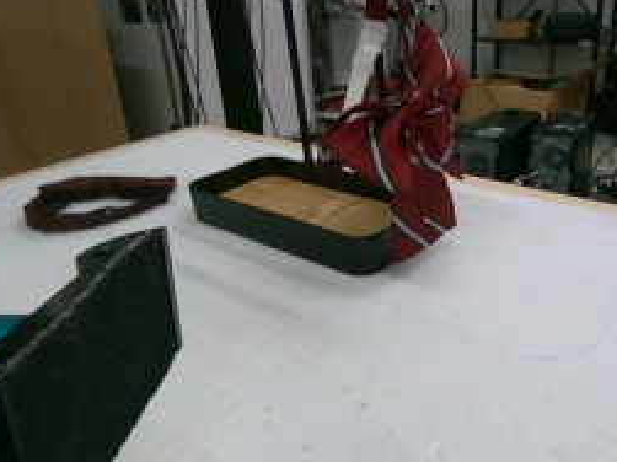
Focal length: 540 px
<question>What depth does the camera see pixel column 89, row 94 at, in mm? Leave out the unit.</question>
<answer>1979</answer>
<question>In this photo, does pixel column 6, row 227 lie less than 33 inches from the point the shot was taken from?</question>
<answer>yes</answer>
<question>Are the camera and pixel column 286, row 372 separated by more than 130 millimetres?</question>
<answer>yes</answer>
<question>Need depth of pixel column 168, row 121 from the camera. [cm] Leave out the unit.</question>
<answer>227.9</answer>
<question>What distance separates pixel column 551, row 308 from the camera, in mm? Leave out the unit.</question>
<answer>300</answer>
